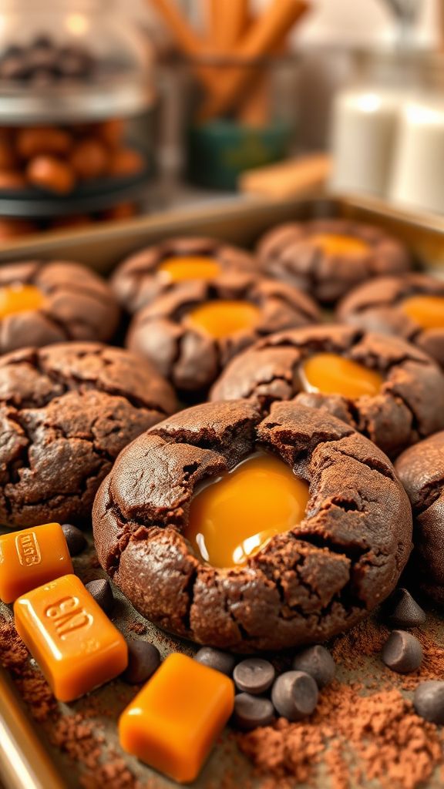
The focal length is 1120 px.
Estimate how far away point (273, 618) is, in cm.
26.1
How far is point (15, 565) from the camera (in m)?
0.282
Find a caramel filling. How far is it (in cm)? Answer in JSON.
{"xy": [245, 511], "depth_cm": 27.6}
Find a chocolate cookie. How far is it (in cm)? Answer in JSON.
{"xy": [289, 561], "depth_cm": 26.3}
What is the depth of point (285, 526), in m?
0.274
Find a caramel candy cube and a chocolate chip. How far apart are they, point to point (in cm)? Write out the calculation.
Caramel candy cube: pixel (69, 636), depth ≈ 26.1 cm
Chocolate chip: pixel (294, 695), depth ≈ 25.4 cm
Gap across the image ≈ 5.3 cm
Depth gap = 26.1 - 25.4 = 0.7 cm
Distance = √(gap across the image² + depth gap²) = √(5.3² + 0.7²) = 5.3 cm
